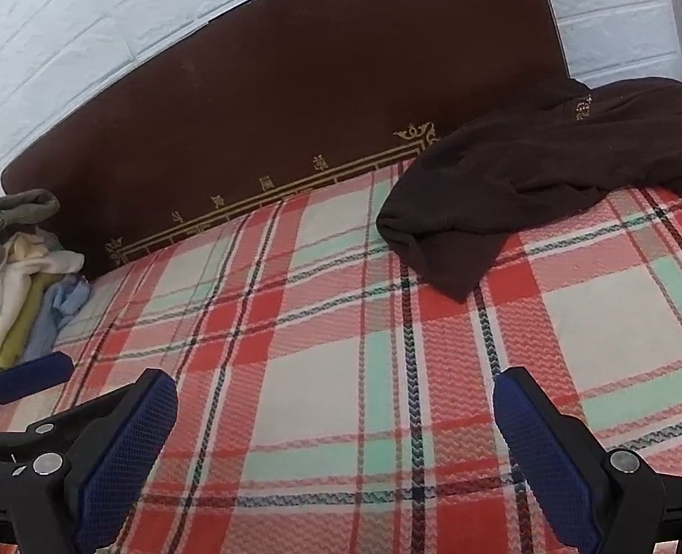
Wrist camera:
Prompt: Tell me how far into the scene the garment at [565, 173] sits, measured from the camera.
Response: It's roughly 11.4 inches from the lens.

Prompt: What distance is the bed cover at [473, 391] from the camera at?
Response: I'd say 8.5 inches.

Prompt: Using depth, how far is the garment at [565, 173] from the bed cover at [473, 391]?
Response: Close to 7.3 inches.

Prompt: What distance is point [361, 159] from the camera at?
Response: 19.0 inches from the camera.

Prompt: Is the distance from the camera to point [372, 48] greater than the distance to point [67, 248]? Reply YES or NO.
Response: NO

